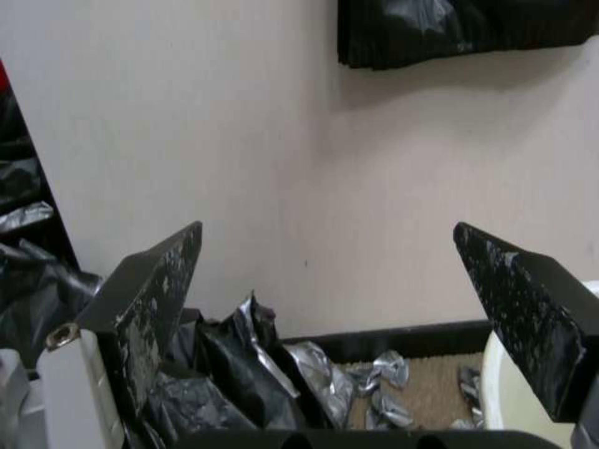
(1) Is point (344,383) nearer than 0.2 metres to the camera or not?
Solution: No
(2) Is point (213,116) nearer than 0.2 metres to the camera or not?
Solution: No
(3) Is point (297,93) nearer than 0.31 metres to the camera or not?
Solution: No
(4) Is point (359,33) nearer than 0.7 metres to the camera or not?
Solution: Yes
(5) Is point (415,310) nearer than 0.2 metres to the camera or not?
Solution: No
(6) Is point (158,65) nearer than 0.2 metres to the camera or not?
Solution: No
